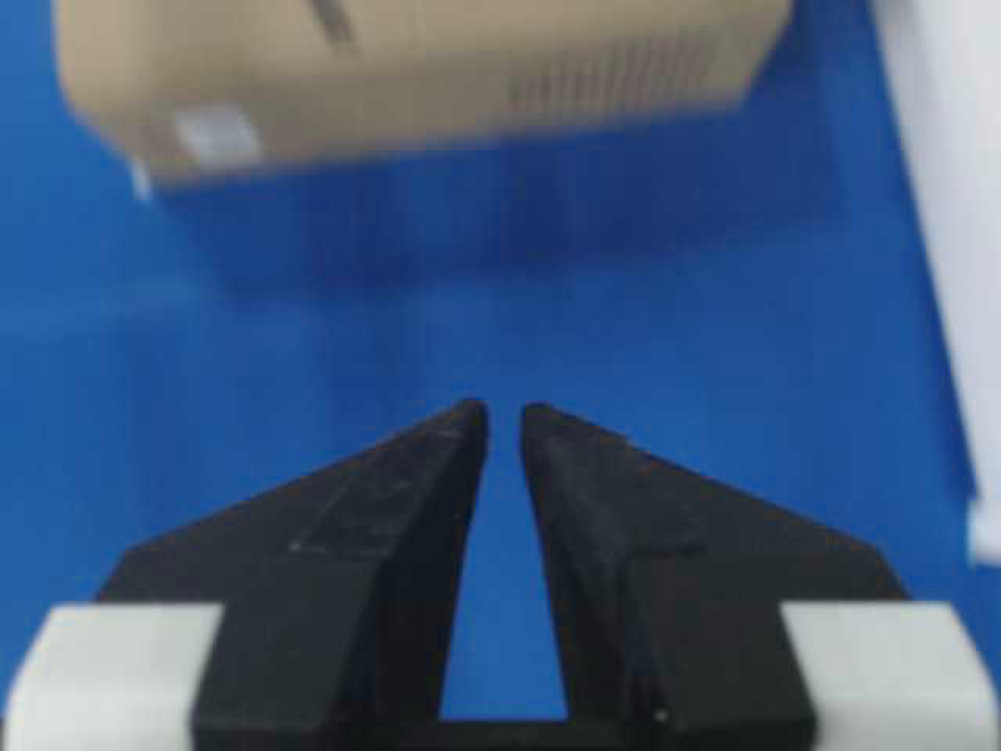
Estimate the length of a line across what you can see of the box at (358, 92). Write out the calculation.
Real span ≈ 20.9 cm
Edges: (64, 92), (742, 92)
Apparent span = 742 − 64 = 678 px
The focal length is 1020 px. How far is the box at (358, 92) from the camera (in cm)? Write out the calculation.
Depth = focal length × real span / apparent span = 1020 × 20.9 / 678 = 31.4 cm
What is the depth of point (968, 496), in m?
0.328
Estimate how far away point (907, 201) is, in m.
0.338
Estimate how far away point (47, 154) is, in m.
0.347
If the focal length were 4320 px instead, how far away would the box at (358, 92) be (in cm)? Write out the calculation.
Depth = focal length × real span / apparent span = 4320 × 20.9 / 678 = 133.2 cm
